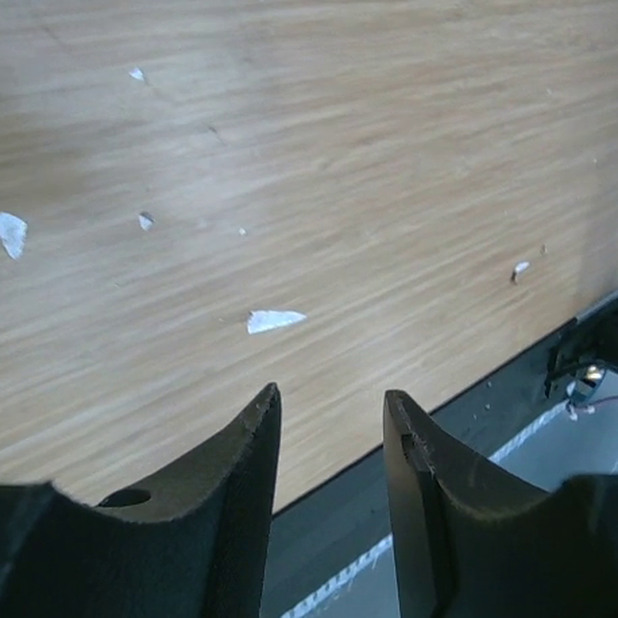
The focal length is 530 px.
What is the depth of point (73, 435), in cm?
22.9
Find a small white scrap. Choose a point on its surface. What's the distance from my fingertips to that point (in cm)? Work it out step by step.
Where the fingertips would meet: pixel (334, 391), depth ≈ 14.9 cm
Small white scrap: pixel (11, 228), depth ≈ 18.1 cm
Forward = object depth - fingertip depth = 18.1 - 14.9 = 3.2 cm
Right of the fingertips ≈ -11.3 cm
Down from the fingertips ≈ -5.2 cm
Straight-line distance = √(forward² + right² + down²) = √(3.2² + (-11.3)² + (-5.2)²) = 12.8 cm
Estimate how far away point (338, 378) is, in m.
0.33
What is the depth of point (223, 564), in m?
0.07
